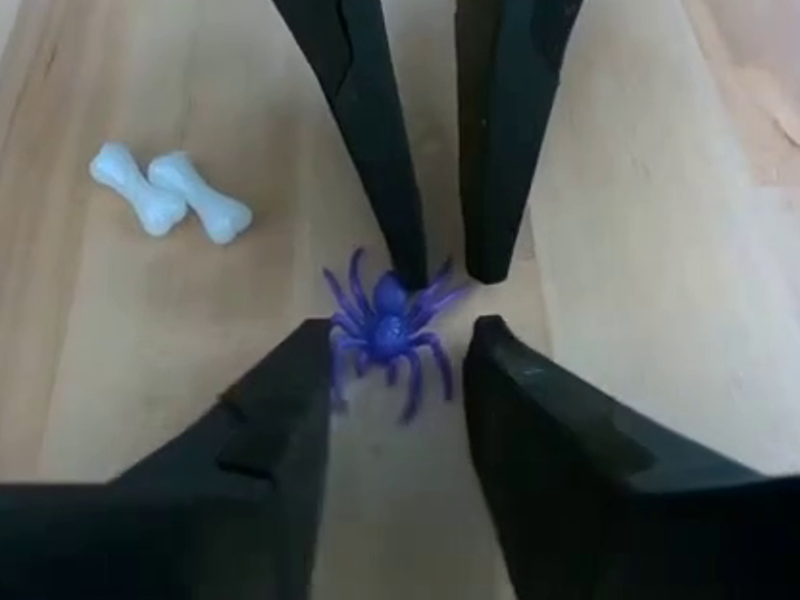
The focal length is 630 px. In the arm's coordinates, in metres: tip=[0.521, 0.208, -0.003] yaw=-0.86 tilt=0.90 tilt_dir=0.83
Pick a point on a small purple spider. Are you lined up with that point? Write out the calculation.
Small purple spider: at (389, 320)
Spot straight below the gripper: (409, 360)
Error right in the image ~ -0.002 m
Error up in the image ~ 0.005 m
Image right, in the arm's axes = (cos(yaw), sin(yaw)) = (cos(-0.86), sin(-0.86)) = (0.652, -0.758)
Image up, in the arm's axes = (-sin(yaw), cos(yaw)) = (0.758, 0.652)
Move = error right * image right + error up * image up = -0.002 * (0.652, -0.758) + 0.005 * (0.758, 0.652) = (0.002, 0.005) m
Target = tip + move = (0.521, 0.208) + (0.002, 0.005) = (0.523, 0.213) m
Length of the move = sqrt(0.002**2 + 0.005**2) = 0.005 m
Lined up (within 0.02 m)? 0.005 < 0.02, so yes
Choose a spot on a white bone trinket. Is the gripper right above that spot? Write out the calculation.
White bone trinket: at (170, 200)
Spot straight below the gripper: (409, 360)
Error right in the image ~ -0.043 m
Error up in the image ~ 0.029 m
Image right, in the arm's axes = (cos(yaw), sin(yaw)) = (cos(-0.86), sin(-0.86)) = (0.652, -0.758)
Image up, in the arm's axes = (-sin(yaw), cos(yaw)) = (0.758, 0.652)
Move = error right * image right + error up * image up = -0.043 * (0.652, -0.758) + 0.029 * (0.758, 0.652) = (-0.006, 0.052) m
Target = tip + move = (0.521, 0.208) + (-0.006, 0.052) = (0.515, 0.260) m
Length of the move = sqrt((-0.006)**2 + 0.052**2) = 0.052 m
Lined up (within 0.02 m)? 0.052 >= 0.02, so no
